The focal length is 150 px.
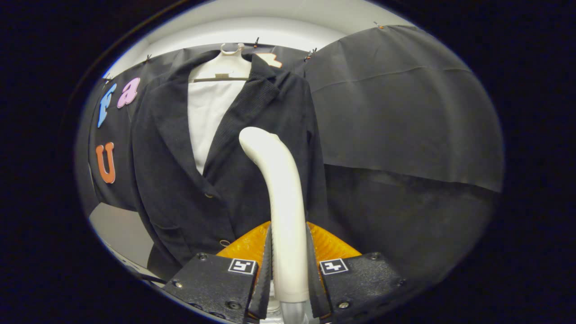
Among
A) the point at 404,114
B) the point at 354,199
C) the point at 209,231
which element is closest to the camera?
the point at 209,231

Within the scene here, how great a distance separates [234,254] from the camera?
0.074 meters

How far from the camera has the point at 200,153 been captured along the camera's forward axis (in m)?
0.202

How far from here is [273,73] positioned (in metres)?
0.244

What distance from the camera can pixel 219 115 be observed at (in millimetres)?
212

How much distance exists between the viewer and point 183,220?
0.183 m

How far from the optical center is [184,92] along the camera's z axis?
0.172 metres

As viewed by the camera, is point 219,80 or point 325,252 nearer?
point 325,252

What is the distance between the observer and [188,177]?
0.189 m

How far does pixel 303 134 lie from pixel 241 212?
0.209 m

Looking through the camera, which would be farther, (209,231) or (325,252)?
(209,231)

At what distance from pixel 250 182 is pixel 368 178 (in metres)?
0.395

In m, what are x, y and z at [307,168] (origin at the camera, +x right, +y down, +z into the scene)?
(0.030, 0.011, 0.294)

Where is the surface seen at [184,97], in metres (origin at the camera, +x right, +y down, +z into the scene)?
(-0.192, -0.137, 0.176)

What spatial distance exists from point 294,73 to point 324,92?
14.68 inches

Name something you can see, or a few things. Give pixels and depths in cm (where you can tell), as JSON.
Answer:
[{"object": "pale plastic hanger", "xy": [223, 67]}, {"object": "white panel", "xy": [209, 117], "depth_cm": 20.7}, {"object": "thin dark cable", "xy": [144, 276]}, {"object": "dark corduroy-like blazer", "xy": [234, 174], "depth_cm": 23.0}]

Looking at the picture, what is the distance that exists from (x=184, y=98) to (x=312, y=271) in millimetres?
312

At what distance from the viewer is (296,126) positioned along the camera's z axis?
0.274 metres
